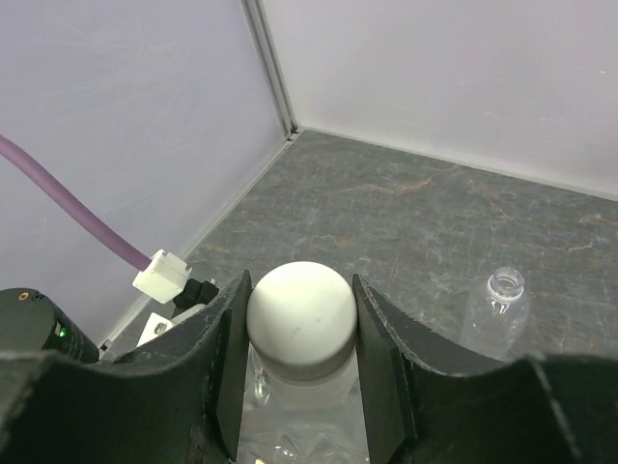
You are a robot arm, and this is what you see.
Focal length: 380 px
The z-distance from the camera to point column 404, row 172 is 762 millimetres.
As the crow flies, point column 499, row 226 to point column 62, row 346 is 637 millimetres.
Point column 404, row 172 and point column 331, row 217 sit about 177 millimetres from each other.
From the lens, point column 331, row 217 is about 732 millimetres away.
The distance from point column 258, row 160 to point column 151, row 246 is 336 millimetres.
